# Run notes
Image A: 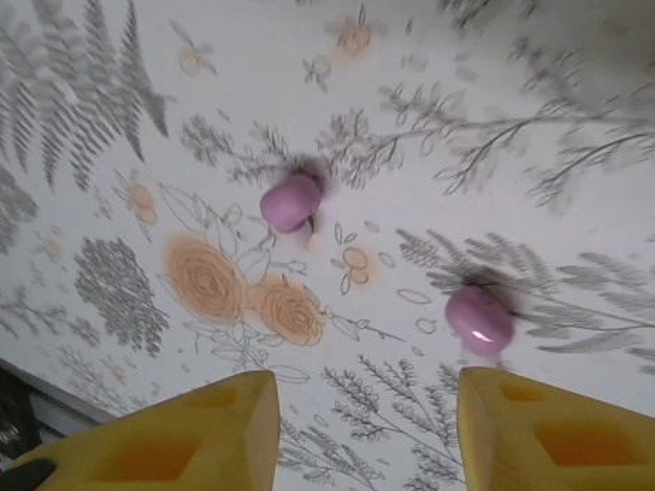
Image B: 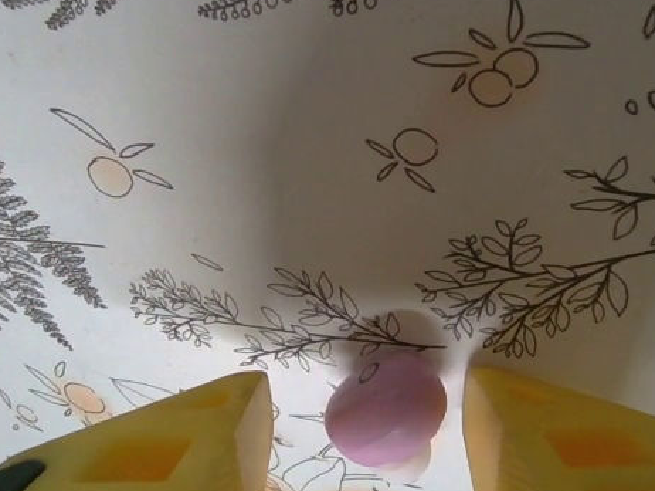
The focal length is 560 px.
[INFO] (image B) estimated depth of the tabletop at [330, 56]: 71 mm
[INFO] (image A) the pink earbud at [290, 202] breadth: 20 mm
